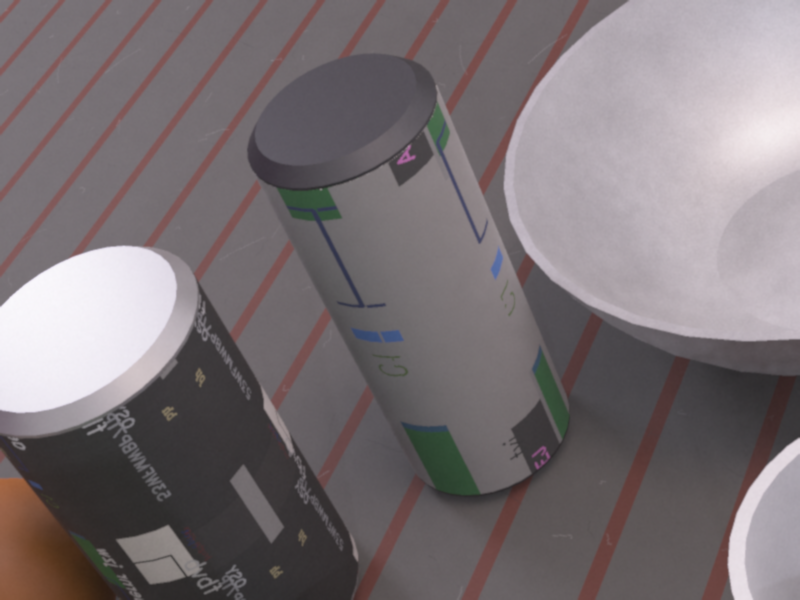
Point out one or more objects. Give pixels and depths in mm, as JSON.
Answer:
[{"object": "can", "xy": [412, 270], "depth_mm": 408}]

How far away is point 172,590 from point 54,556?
0.049 m

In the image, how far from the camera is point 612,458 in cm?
46.6

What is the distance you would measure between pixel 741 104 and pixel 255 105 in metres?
0.232

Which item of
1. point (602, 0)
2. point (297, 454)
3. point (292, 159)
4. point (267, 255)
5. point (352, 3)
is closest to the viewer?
point (292, 159)

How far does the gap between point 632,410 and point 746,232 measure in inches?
3.03

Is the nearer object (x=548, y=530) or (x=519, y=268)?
(x=548, y=530)

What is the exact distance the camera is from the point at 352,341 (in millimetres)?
436

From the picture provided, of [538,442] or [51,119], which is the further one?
[51,119]

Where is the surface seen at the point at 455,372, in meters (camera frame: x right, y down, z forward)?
(0.015, 0.020, 0.433)

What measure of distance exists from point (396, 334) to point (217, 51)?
1.105 feet

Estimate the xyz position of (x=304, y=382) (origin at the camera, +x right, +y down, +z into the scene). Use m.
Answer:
(-0.033, 0.029, 0.538)

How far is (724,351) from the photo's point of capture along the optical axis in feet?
1.347

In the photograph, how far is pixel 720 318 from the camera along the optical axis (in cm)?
48.3

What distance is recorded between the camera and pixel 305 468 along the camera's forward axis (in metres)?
0.441

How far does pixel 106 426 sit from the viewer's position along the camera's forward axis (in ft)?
1.235

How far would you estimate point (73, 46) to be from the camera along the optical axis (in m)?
0.779

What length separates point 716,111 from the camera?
53.3 cm
